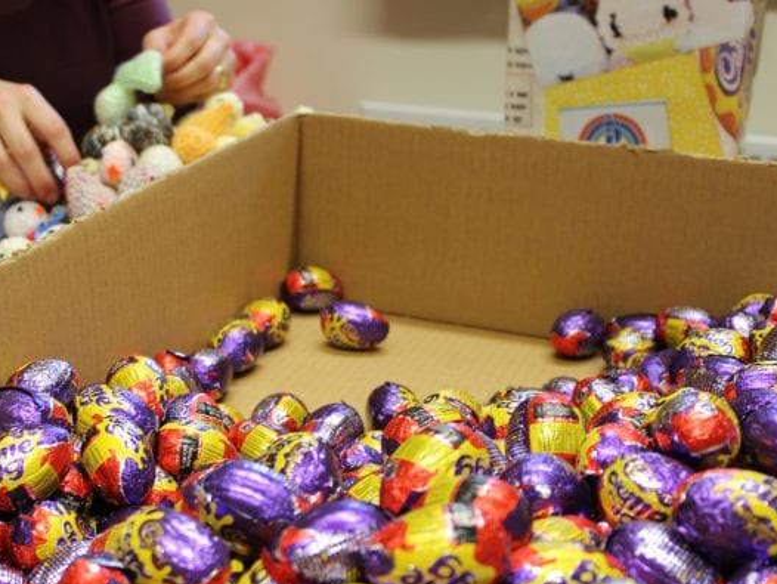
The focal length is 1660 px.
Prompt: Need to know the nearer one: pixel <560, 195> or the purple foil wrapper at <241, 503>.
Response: the purple foil wrapper at <241, 503>

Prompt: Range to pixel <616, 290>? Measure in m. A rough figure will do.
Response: 1.15 metres

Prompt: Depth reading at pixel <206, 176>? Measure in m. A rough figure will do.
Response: 1.12 metres

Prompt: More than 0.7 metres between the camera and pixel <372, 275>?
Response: yes

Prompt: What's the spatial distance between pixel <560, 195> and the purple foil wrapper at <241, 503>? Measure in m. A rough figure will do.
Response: 0.44 metres

